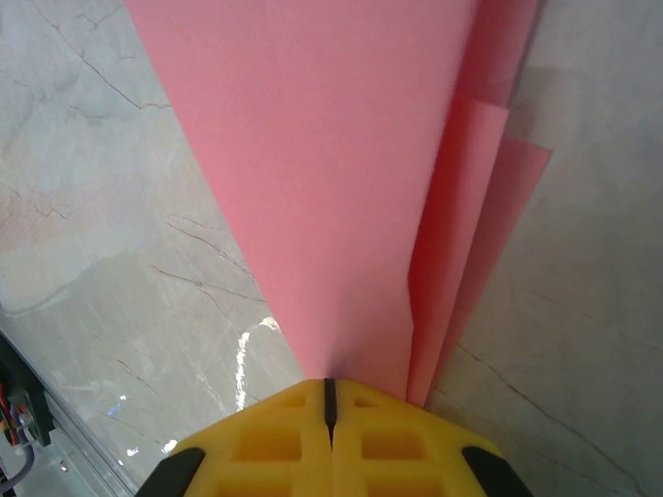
how far away is the paper located at (332, 176) from the camera in this shot About 7.3 cm.
What distance separates the paper located at (332, 176) from the surface at (566, 26)? About 3.9 cm.
The surface at (611, 251) or the surface at (269, 76): which one is farther away from the camera? The surface at (269, 76).
